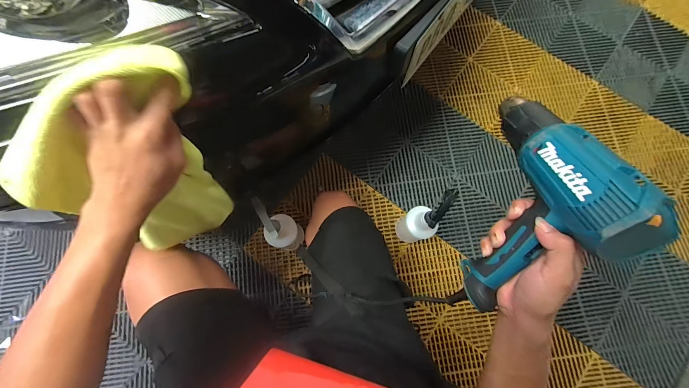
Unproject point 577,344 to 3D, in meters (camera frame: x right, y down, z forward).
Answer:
(0.656, 0.422, 0.822)

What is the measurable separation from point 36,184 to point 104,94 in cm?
13.6

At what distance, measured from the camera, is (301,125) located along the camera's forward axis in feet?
2.895

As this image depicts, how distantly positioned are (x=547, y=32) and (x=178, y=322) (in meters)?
1.423

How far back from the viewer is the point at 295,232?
0.738 m

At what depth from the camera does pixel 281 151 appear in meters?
0.889

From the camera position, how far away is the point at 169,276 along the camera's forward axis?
50.8 cm

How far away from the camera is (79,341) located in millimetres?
290

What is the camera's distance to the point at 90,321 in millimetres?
298

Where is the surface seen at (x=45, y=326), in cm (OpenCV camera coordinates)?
(-28.4, 12.6, 27.8)

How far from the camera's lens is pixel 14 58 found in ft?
1.005

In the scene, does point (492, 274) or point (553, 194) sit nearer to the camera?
point (553, 194)

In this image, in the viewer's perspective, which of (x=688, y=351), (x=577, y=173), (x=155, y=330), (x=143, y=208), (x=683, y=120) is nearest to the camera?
(x=577, y=173)

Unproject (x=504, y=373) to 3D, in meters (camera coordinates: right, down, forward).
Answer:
(0.195, 0.218, 0.355)

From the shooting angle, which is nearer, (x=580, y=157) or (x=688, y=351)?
(x=580, y=157)

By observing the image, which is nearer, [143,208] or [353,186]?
[143,208]

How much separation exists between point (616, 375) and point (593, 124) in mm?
768

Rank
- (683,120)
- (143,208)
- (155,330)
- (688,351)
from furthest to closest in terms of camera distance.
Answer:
1. (683,120)
2. (688,351)
3. (155,330)
4. (143,208)

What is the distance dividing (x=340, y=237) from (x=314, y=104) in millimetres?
420

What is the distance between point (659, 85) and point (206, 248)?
165.7 cm

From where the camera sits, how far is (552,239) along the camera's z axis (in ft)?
0.955

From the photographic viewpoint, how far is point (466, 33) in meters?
1.064

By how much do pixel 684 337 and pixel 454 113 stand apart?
903 millimetres
